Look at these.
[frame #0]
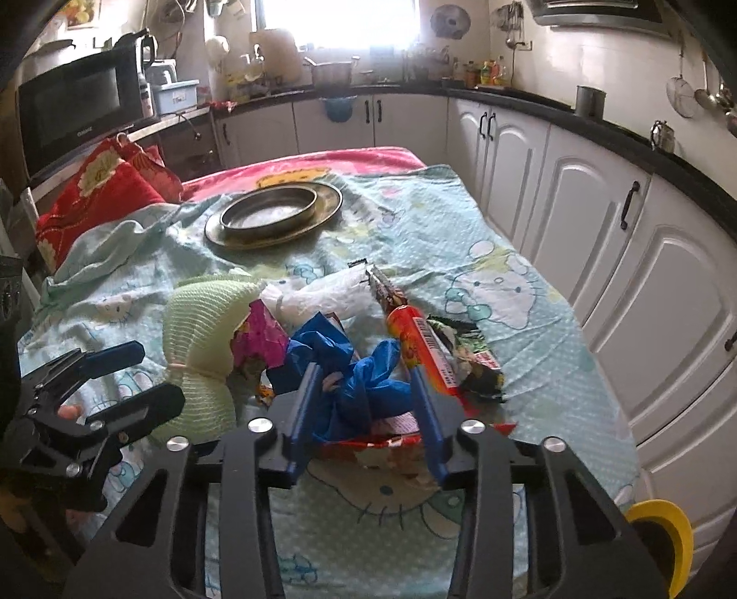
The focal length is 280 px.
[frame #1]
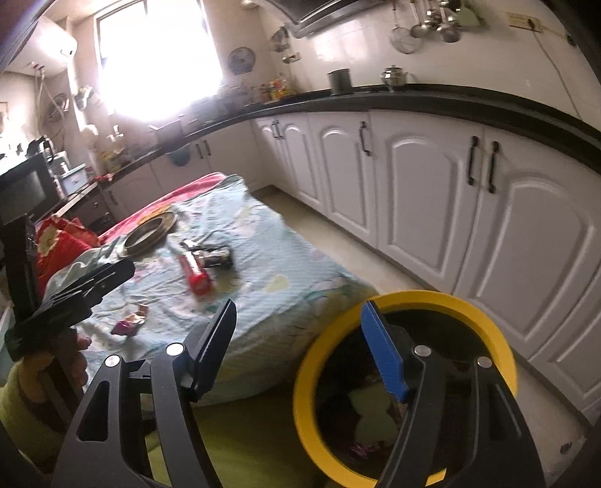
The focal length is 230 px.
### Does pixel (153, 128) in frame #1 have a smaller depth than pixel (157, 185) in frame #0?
No

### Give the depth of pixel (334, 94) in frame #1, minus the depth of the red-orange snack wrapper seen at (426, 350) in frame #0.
36.6 in

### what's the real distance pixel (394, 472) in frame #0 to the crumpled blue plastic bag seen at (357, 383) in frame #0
Approximately 2.6 in

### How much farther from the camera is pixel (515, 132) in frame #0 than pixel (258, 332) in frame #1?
21.6 in

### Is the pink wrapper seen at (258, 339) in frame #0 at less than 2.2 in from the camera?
No

